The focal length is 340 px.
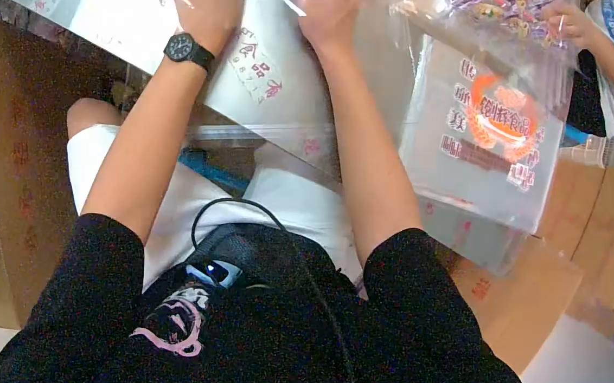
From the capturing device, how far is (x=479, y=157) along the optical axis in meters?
0.49

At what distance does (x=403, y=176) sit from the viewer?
35.2 centimetres

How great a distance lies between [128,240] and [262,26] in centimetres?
30.2

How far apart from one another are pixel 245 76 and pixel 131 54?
0.493ft

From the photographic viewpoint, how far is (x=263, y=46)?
0.39 m

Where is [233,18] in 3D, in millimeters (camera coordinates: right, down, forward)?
(-80, -203, 349)

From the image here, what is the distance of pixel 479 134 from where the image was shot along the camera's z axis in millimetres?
483

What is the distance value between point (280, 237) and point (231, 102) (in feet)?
0.69

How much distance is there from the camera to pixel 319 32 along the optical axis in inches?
14.21

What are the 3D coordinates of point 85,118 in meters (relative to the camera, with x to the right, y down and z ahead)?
(-0.365, -0.116, 0.458)

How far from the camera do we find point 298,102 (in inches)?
16.20

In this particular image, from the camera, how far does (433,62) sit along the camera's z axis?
1.450ft

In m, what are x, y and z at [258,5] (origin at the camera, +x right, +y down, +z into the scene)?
(-0.054, -0.238, 0.380)

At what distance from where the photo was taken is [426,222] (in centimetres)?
50.7

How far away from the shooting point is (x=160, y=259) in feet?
1.49
